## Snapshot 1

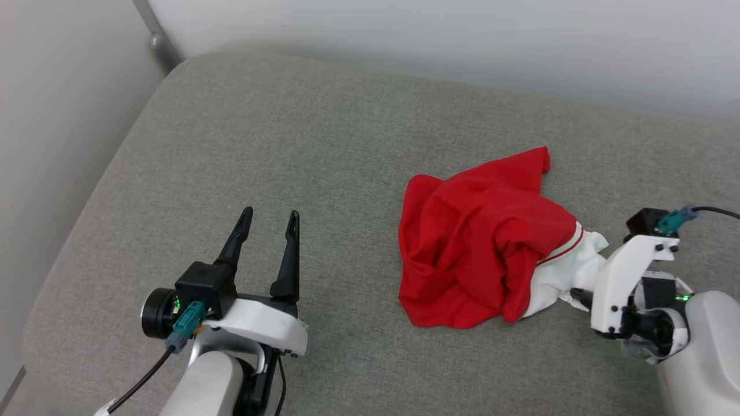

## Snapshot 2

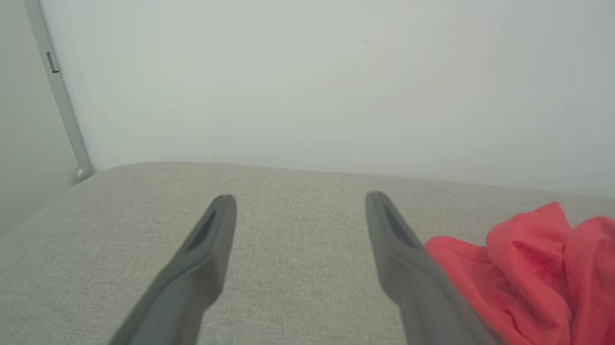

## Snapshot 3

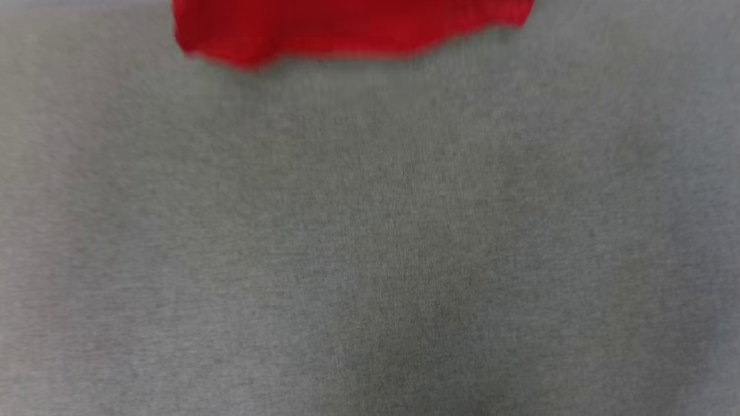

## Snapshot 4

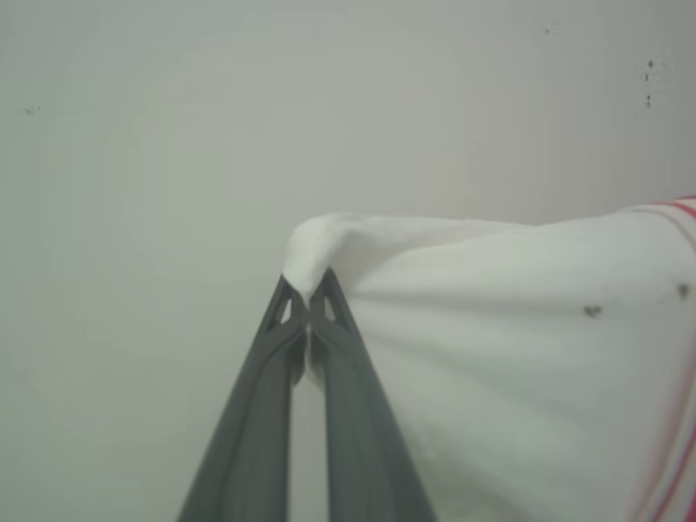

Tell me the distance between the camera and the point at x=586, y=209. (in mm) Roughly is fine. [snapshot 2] 385 millimeters
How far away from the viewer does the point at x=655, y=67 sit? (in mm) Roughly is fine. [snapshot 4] 286 millimeters
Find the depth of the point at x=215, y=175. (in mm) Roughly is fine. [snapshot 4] 374 millimeters
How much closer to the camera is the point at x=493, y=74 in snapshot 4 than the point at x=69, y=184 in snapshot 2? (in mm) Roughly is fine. 371 millimeters
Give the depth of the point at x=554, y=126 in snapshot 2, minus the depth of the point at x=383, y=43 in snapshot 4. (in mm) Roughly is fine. 252 millimeters
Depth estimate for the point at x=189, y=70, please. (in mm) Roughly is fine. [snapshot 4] 349 millimeters
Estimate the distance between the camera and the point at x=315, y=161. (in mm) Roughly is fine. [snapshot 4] 360 millimeters
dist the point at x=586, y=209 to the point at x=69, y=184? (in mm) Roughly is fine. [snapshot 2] 863 millimeters
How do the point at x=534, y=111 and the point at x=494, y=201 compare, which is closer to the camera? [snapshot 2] The point at x=494, y=201
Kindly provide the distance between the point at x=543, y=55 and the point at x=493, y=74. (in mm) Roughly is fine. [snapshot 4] 41 millimeters
